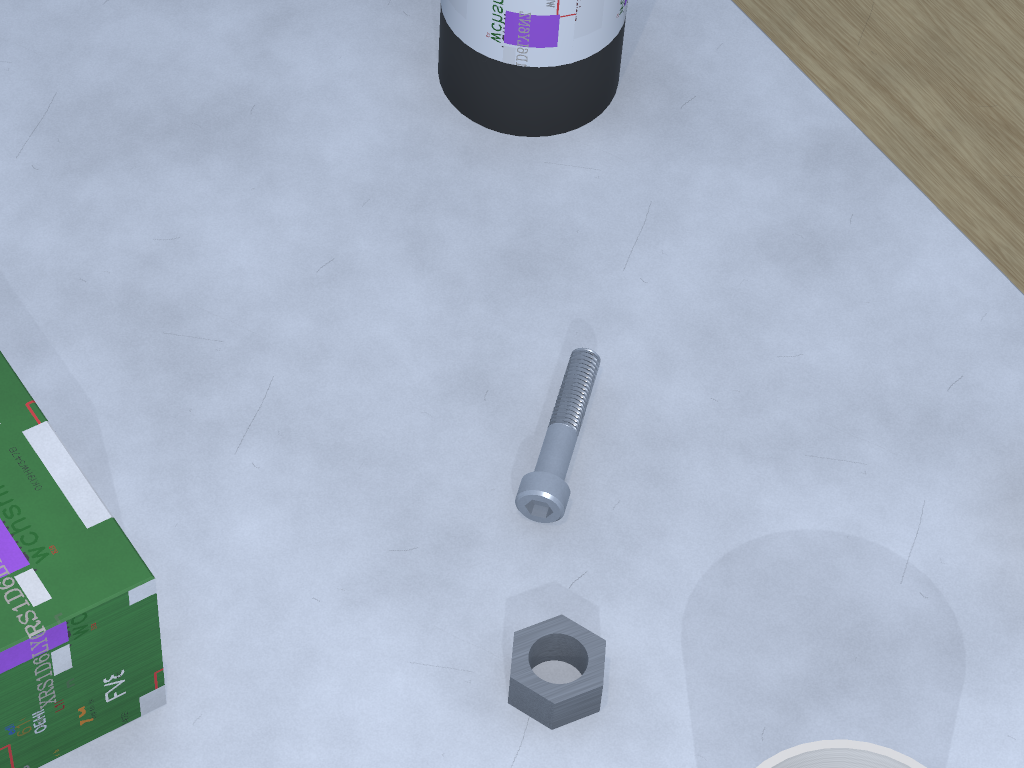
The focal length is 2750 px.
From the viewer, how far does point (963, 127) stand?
247.1cm

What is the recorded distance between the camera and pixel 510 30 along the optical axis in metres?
1.08

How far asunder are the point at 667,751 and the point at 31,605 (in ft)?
0.74

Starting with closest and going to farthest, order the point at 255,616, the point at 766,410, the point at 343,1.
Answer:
the point at 255,616, the point at 766,410, the point at 343,1

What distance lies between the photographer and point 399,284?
1.07 m

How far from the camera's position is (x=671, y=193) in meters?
1.11

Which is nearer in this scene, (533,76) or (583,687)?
(583,687)

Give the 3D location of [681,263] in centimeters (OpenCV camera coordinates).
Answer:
(6.7, -4.8, 108.9)

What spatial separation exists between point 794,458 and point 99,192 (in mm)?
297

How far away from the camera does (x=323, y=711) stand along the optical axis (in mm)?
950

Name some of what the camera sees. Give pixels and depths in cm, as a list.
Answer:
- nut (557, 647): 96.1 cm

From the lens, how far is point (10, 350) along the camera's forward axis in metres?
1.04

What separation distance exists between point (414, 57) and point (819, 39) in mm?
1428

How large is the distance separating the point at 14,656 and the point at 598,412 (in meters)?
0.26

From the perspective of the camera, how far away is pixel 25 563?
890 millimetres

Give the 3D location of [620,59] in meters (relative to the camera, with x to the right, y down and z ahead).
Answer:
(0.045, -0.134, 1.137)

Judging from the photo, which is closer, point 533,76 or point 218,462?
point 218,462

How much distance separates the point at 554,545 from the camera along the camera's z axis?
99.9cm
